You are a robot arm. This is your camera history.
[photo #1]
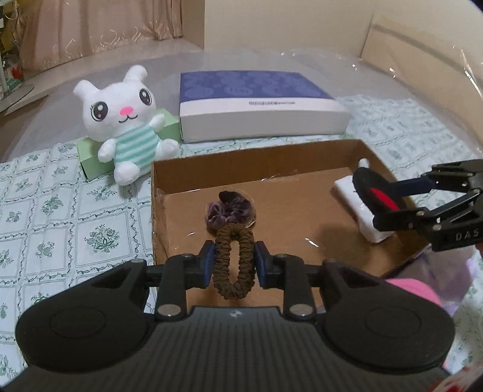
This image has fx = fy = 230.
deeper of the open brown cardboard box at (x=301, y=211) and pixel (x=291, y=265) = The open brown cardboard box at (x=301, y=211).
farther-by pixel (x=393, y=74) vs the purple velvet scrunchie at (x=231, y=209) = 86.2 centimetres.
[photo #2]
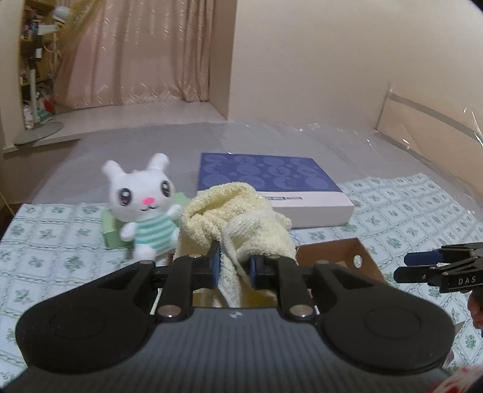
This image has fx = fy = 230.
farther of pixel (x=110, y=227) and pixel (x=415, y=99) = Pixel (x=415, y=99).
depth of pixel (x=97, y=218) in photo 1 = 27.6 centimetres.
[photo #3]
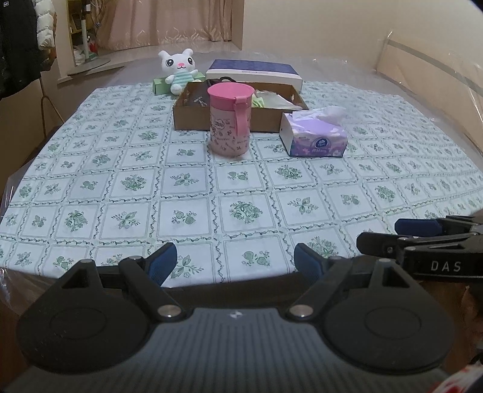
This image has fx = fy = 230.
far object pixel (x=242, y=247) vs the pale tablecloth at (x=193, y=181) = The pale tablecloth at (x=193, y=181).
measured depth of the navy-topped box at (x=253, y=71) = 76.6 centimetres.
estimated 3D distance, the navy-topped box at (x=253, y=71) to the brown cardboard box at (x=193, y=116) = 41.1 centimetres.
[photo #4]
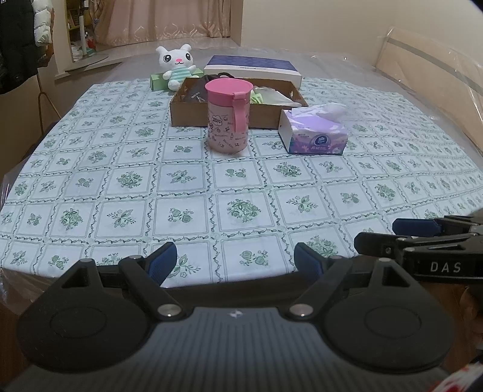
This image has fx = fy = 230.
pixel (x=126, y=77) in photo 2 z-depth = 150.4 centimetres.
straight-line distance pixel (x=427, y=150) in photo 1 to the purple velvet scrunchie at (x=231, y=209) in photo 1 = 59.9 centimetres.
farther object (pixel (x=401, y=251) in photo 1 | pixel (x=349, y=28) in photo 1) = Pixel (x=349, y=28) in photo 1.
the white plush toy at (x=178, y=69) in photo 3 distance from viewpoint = 66.3 centimetres.
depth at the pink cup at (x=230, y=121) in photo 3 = 41.6 centimetres.
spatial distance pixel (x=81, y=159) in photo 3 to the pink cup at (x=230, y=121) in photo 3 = 36.8 centimetres.
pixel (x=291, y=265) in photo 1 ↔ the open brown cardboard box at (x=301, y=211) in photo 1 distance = 22.6 centimetres.
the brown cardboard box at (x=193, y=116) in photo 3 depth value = 51.0 centimetres.
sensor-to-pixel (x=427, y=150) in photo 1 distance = 46.1 centimetres.
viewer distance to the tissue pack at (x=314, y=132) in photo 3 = 43.9 centimetres.
